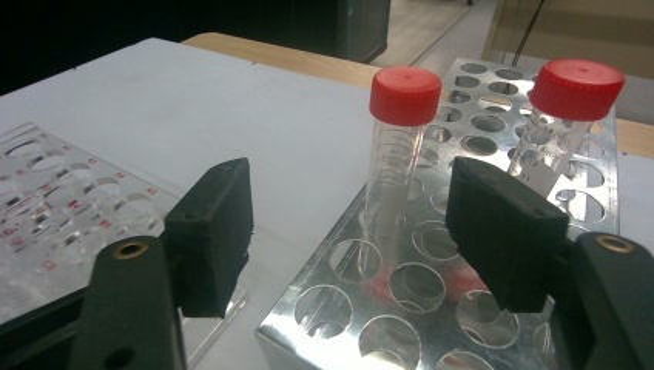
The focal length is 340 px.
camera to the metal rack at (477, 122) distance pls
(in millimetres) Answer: About 192 millimetres
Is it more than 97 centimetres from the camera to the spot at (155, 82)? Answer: No
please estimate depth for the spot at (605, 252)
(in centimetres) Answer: About 6.2 centimetres
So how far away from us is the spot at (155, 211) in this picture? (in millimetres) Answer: About 151 millimetres
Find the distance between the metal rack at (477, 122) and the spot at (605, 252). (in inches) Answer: About 5.6 inches
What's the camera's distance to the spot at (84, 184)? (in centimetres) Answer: About 16.7 centimetres
